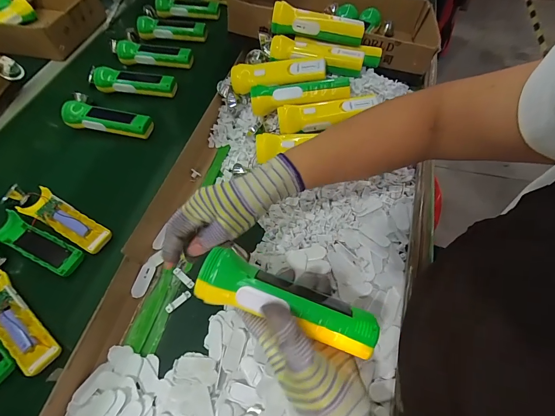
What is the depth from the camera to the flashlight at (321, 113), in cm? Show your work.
Edges: (277, 115), (378, 102)
Real size parallel to the image plane: about 16.7 cm
Size in the image = sqrt((378 - 277)^2 + (115 - 102)^2) = 102 px
Focal length: about 310 px
Distance = focal length * real size / size in the image = 310 * 16.7 / 102 = 50.8 cm
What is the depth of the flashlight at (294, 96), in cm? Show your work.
Edges: (250, 102), (350, 91)
Real size parallel to the image plane: about 16.7 cm
Size in the image = sqrt((350 - 250)^2 + (102 - 91)^2) = 101 px
Distance = focal length * real size / size in the image = 310 * 16.7 / 101 = 51.3 cm
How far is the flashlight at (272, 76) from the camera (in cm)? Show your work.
Edges: (230, 80), (325, 71)
Real size parallel to the image plane: about 16.4 cm
Size in the image = sqrt((325 - 230)^2 + (80 - 71)^2) = 95 px
Distance = focal length * real size / size in the image = 310 * 16.4 / 95 = 53.5 cm
